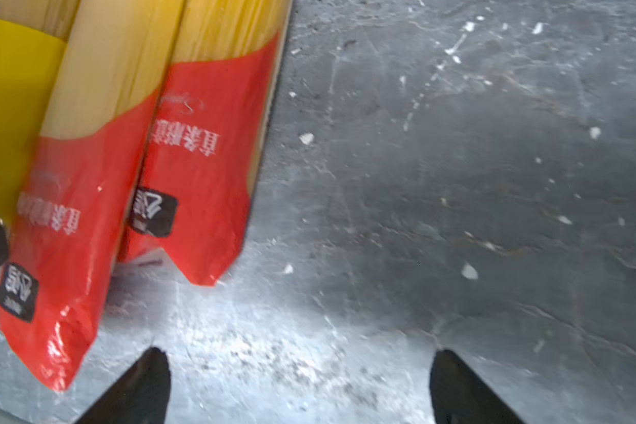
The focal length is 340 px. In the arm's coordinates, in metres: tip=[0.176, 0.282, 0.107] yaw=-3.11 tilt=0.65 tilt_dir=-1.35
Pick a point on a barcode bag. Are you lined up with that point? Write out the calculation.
Barcode bag: pixel (187, 223)
Spot straight below the gripper: (331, 297)
Error right in the picture: about -0.070 m
Error up in the picture: about 0.037 m
Picture right, in the arm's axes = (cos(yaw), sin(yaw)) = (cos(-3.11), sin(-3.11)) = (-1.000, -0.032)
Picture up, in the arm's axes = (-sin(yaw), cos(yaw)) = (0.032, -1.000)
Move = error right * picture right + error up * picture up = -0.070 * (-1.000, -0.032) + 0.037 * (0.032, -1.000) = (0.071, -0.035) m
Goal = tip + move = (0.176, 0.282) + (0.071, -0.035) = (0.247, 0.247) m
Distance to move = sqrt(0.071^2 + (-0.035)^2) = 0.079 m
Lined up (within 0.02 m)? 0.079 >= 0.02, so no
